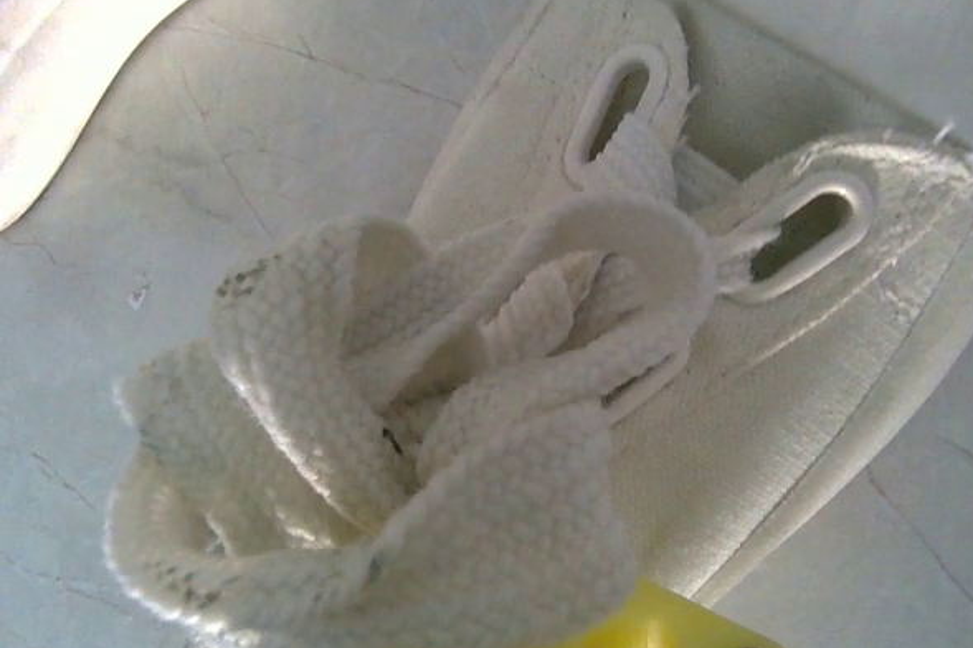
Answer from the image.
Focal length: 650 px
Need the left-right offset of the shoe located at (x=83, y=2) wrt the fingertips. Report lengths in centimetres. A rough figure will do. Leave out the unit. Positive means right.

-12

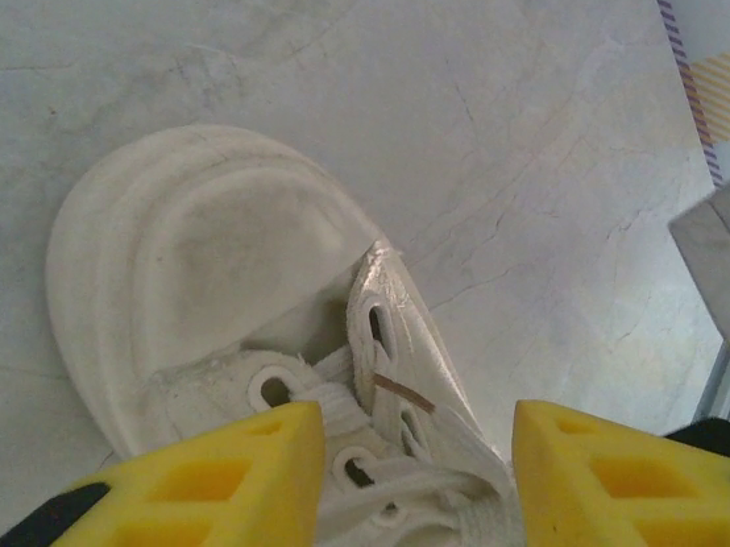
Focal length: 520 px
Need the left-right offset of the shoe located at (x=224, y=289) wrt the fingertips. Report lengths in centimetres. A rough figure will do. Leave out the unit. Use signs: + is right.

-4

